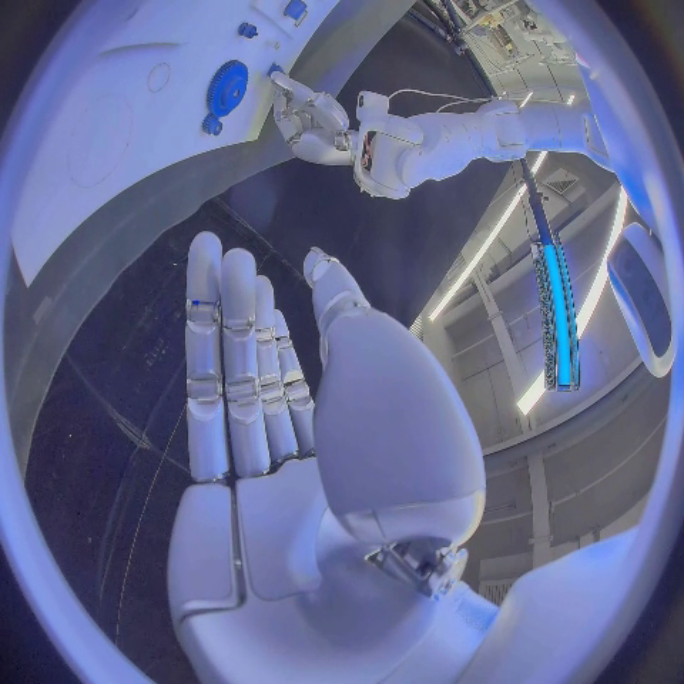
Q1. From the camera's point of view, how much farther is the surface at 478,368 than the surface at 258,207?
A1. 1.38 m

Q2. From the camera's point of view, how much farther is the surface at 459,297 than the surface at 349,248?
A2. 1.84 m

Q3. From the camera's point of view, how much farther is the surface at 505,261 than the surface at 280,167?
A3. 1.56 m

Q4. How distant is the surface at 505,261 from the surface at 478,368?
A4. 1.58 m

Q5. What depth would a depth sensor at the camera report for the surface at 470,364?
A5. 2.31 m

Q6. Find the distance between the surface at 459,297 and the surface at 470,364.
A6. 1.08 m

